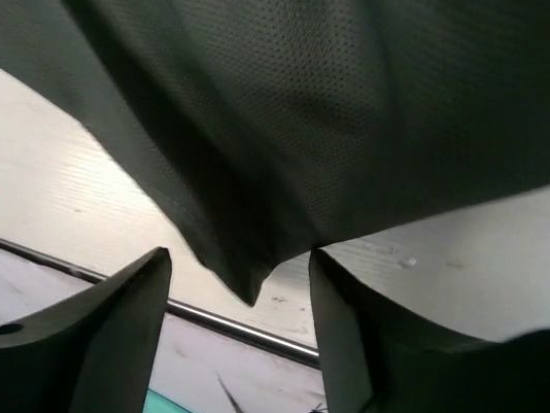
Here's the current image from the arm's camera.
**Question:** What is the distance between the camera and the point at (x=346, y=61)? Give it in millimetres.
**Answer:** 89 mm.

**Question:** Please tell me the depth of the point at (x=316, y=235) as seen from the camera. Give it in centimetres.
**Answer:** 13.8 cm.

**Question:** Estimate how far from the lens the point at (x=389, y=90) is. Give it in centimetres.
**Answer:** 9.0 cm.

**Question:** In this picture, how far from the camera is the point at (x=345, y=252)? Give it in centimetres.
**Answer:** 14.8 cm.

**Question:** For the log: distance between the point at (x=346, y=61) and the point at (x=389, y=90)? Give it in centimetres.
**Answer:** 1.1 cm.

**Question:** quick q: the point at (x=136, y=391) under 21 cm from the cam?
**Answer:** Yes.

